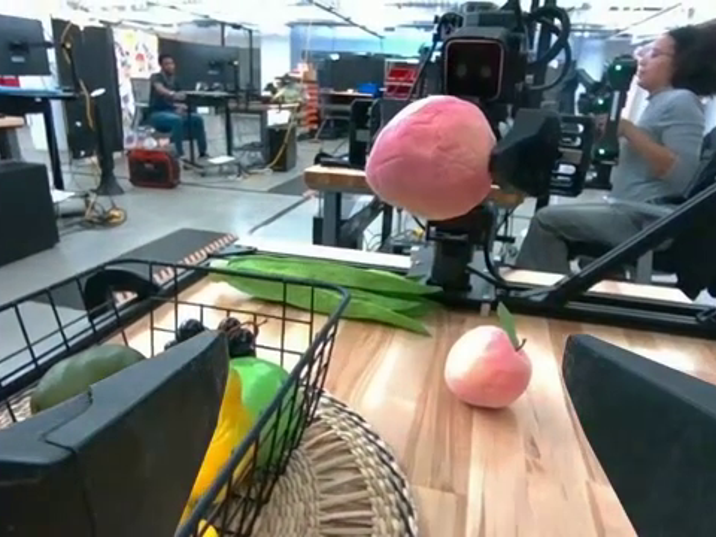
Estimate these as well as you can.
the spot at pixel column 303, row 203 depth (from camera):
4.3 m.
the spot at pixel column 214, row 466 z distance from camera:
0.3 m.
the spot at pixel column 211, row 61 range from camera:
5.2 m.
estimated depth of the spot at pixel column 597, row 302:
0.7 m.
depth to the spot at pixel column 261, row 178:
5.2 m.
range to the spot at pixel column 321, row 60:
5.1 m.
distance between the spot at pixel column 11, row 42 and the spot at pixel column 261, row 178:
2.4 m.
